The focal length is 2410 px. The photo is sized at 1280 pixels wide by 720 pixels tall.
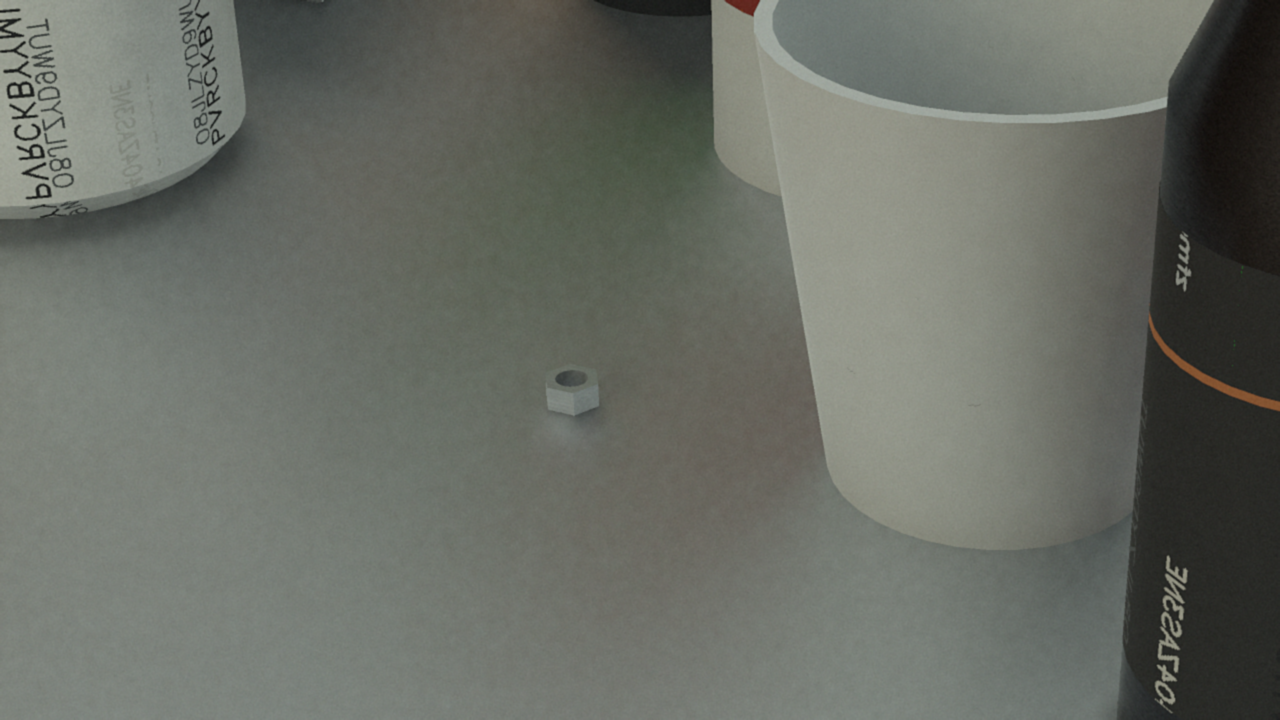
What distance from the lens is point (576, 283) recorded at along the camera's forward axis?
49.6cm

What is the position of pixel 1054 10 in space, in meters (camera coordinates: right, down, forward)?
(0.073, -0.062, 0.426)

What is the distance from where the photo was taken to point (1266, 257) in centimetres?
30.1

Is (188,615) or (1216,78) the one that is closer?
(1216,78)

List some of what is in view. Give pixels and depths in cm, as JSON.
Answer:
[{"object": "nut", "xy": [572, 389], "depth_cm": 44.8}]

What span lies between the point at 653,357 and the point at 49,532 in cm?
12.0

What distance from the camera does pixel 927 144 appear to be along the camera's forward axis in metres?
0.361

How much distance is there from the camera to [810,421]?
0.445m

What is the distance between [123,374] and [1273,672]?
0.237m

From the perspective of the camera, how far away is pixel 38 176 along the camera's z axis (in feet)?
1.705

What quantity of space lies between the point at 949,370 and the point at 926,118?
4.7 centimetres

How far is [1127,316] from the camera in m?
0.381

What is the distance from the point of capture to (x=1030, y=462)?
1.296 feet

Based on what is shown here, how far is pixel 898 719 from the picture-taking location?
0.368m

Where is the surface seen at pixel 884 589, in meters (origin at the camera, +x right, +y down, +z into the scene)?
(0.040, 0.038, 0.398)

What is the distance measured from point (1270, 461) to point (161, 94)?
291 mm

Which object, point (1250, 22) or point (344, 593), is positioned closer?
point (1250, 22)

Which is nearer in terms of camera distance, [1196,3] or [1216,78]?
[1216,78]
